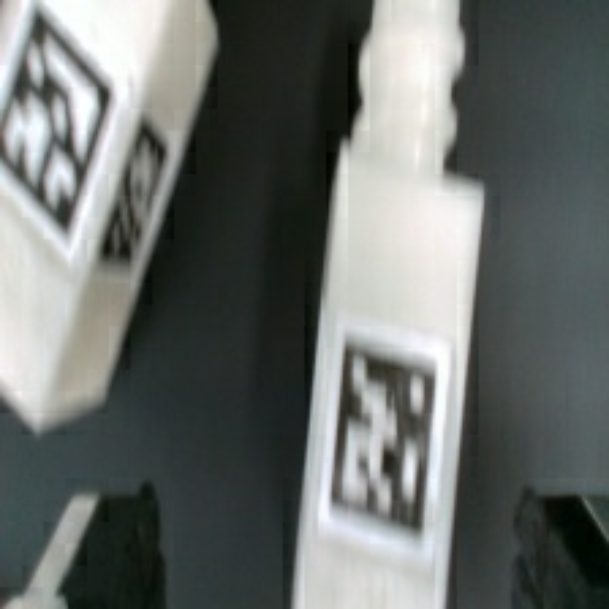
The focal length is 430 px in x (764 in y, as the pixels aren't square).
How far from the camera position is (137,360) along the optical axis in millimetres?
118

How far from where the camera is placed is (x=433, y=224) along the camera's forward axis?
8.7 centimetres

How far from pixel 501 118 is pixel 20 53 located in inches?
4.50

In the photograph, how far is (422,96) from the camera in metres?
0.09

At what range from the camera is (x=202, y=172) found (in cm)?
11.6

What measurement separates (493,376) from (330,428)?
0.06 metres

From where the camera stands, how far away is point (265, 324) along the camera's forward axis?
0.12m

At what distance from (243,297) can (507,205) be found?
0.241 ft

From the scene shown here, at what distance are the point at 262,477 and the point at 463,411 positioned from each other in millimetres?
57

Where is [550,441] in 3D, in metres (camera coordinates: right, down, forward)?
(0.067, 0.022, 0.120)

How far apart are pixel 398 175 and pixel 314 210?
3.4 centimetres

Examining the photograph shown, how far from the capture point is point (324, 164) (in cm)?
11.7

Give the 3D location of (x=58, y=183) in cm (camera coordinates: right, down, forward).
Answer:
(-5.0, -1.3, 8.7)

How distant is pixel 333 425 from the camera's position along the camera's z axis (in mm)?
88

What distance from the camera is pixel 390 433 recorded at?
8.8cm

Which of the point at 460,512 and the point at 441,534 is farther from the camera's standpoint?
the point at 460,512

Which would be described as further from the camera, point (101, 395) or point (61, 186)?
point (101, 395)

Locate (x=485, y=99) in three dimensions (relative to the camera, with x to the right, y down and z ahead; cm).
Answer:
(4.8, -3.1, 11.7)

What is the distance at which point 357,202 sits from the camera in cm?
8.7

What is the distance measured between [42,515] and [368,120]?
4.17 inches

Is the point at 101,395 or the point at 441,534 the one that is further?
the point at 101,395
